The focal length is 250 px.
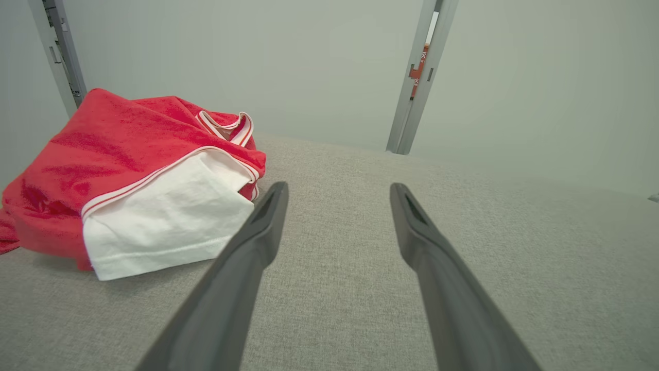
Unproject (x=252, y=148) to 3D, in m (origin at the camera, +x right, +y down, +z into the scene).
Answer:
(-0.109, -0.042, 0.361)

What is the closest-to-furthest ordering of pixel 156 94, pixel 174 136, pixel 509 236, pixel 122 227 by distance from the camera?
pixel 122 227, pixel 174 136, pixel 509 236, pixel 156 94

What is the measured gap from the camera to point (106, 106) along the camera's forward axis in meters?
0.245

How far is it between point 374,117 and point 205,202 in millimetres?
633

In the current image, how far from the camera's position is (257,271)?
7.5 centimetres

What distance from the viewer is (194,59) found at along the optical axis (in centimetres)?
70.6

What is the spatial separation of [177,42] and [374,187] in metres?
0.706

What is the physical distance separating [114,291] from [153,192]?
0.281 feet

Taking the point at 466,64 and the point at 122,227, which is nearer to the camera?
the point at 122,227

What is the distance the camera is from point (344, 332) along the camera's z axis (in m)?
0.189

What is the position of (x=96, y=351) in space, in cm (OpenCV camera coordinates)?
(-15.7, 11.8, 15.9)

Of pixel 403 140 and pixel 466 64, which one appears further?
pixel 403 140

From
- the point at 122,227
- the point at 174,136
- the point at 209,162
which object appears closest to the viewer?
the point at 122,227

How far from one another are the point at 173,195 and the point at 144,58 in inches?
29.66

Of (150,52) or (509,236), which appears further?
(150,52)

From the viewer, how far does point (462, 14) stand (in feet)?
2.004

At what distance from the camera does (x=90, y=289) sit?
0.625 ft

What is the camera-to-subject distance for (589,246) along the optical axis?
0.300 meters

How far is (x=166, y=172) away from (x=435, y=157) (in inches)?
30.08

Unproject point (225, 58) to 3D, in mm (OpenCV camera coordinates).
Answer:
(-290, -333, 700)

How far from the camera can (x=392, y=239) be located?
0.268 metres

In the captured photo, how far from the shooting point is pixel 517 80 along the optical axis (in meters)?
0.673

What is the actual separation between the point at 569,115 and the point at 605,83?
116 millimetres
